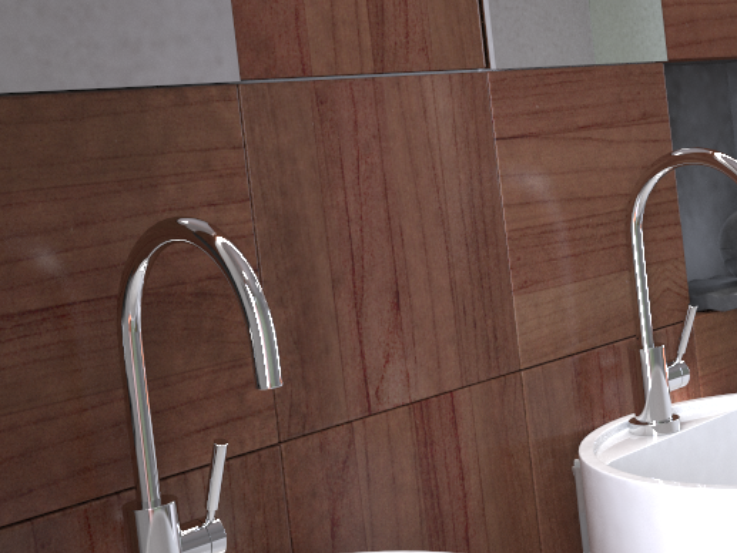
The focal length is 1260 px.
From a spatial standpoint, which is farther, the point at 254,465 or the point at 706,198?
the point at 706,198

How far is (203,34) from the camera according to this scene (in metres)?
1.07

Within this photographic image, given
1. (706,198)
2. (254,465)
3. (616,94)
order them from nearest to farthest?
(254,465), (616,94), (706,198)

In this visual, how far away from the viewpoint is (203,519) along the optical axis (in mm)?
1018

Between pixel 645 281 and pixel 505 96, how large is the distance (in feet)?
0.86

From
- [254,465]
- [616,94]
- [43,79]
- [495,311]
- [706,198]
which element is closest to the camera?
[43,79]

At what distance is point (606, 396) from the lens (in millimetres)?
1426

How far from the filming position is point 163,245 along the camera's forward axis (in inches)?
36.3

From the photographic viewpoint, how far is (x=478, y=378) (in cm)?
129

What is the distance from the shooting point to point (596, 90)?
1.42m

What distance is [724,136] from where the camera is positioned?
180 cm

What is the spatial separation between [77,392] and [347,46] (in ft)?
1.33

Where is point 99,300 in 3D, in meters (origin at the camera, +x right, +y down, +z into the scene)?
(-0.21, 0.02, 1.02)

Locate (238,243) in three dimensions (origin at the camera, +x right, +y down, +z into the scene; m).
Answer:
(-0.11, -0.03, 1.10)

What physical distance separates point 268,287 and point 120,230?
0.50 feet

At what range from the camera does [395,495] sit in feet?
4.00

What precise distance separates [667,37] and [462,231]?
44cm

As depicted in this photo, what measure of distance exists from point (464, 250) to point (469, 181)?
0.07 m

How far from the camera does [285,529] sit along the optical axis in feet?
3.72

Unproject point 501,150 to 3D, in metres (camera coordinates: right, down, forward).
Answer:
(0.14, -0.13, 1.32)

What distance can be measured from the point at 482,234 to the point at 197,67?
0.37 metres

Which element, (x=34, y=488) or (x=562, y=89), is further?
(x=562, y=89)
